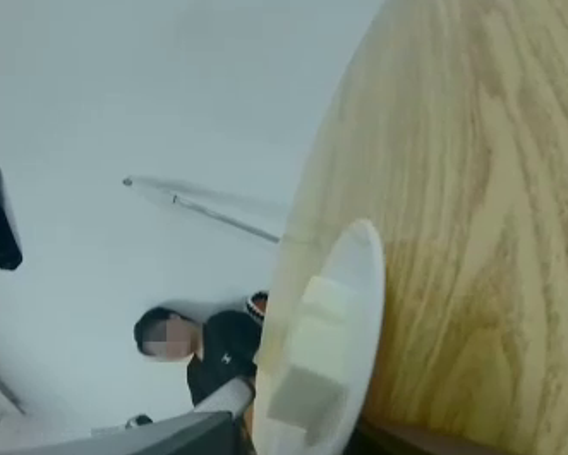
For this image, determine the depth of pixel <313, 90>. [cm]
69.5 cm
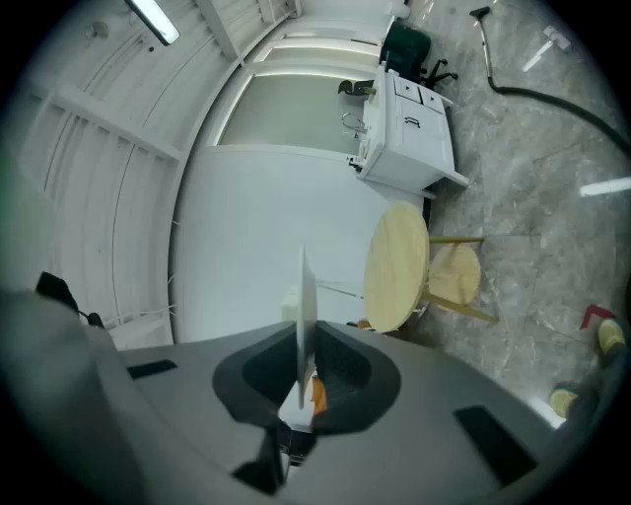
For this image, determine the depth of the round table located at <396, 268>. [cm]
52.1 cm
